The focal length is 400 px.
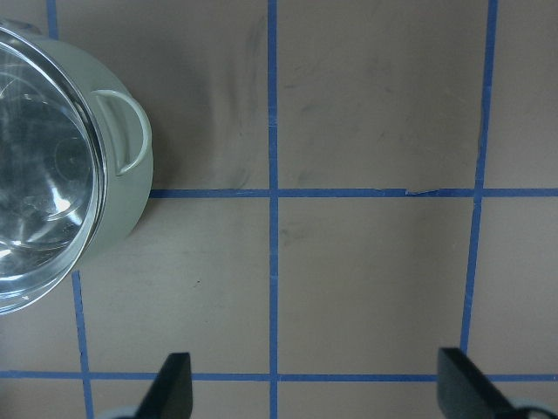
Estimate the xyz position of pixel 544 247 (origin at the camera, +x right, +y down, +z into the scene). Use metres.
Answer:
(0.310, 0.048, 0.478)

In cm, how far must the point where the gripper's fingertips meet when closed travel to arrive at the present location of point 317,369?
38.4

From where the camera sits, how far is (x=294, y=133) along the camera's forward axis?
0.459 m

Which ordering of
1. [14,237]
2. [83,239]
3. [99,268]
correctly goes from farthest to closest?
[99,268] → [14,237] → [83,239]

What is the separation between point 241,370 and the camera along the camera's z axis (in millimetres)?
516

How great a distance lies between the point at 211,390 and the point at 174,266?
0.173 meters

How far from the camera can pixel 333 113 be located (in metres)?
0.454

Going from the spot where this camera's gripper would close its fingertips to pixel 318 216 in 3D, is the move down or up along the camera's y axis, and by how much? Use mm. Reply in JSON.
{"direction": "up", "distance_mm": 49}

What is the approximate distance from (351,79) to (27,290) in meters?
0.388

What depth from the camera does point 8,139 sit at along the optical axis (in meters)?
0.421

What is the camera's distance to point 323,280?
0.491 m

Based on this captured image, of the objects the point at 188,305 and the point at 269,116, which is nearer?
the point at 269,116

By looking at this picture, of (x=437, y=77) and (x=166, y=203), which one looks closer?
(x=437, y=77)

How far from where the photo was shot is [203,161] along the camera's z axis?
0.467 metres

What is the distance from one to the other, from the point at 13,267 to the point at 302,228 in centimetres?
30.1

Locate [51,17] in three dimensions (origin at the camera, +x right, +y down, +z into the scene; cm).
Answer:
(-25.5, -20.8, 44.0)

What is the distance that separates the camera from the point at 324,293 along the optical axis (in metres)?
0.494

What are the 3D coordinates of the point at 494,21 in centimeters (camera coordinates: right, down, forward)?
(22.7, -20.0, 43.2)

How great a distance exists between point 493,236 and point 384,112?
0.197 metres

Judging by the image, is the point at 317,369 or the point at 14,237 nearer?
the point at 14,237

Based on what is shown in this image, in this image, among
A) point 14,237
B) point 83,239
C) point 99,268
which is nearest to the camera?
point 83,239

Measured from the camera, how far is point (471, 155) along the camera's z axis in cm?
46.0

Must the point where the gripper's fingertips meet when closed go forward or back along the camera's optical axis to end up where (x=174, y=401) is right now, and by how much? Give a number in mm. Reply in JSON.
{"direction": "back", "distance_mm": 37}

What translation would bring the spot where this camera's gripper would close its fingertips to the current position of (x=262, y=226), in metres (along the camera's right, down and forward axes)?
(-0.036, -0.037, 0.320)

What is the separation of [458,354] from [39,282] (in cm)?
36.7

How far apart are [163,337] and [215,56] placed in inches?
13.63

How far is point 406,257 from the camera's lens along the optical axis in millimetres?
483
